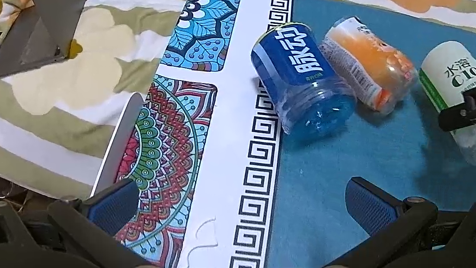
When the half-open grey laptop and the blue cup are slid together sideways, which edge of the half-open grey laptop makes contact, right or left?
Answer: right
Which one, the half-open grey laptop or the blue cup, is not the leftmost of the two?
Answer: the blue cup
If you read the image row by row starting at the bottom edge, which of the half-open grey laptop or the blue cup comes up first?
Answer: the blue cup
